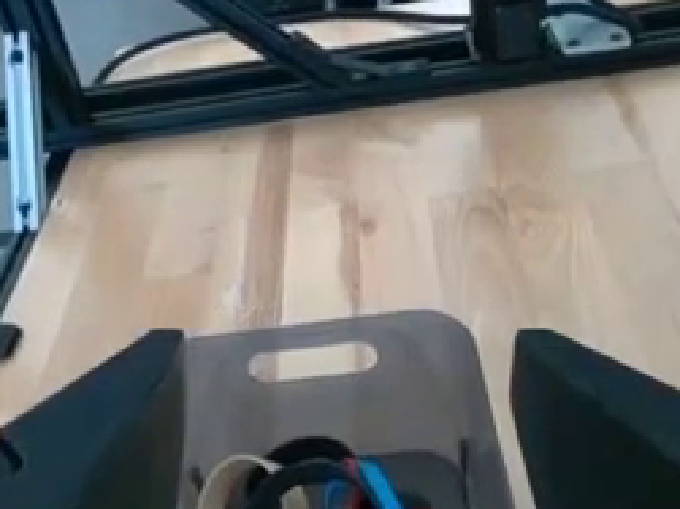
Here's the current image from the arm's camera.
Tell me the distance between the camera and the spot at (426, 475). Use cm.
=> ~41.0 cm
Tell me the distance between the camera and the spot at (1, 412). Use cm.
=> ~47.8 cm
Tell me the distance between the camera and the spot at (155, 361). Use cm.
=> ~9.3 cm
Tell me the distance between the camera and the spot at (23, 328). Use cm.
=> ~53.2 cm
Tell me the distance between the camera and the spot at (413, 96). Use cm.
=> ~67.8 cm
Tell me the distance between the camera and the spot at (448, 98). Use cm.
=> ~67.5 cm
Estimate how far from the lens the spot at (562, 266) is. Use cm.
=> ~51.1 cm
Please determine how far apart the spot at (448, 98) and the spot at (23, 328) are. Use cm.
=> ~35.6 cm
